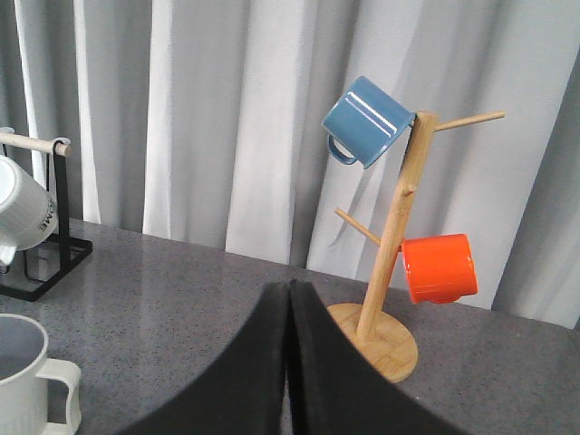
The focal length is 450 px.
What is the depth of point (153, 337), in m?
0.512
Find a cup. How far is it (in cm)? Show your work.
Position in the image: (365, 120)
Edges: (335, 104), (388, 146)
Apparent size = sqrt((388 - 335)**2 + (146 - 104)**2) = 68 px
Real size ~ 6.6 cm
Distance from the camera = focal length * real size / apparent size = 450 * 6.6 / 68 = 43.7 cm
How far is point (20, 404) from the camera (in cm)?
33.3
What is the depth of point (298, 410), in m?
0.081
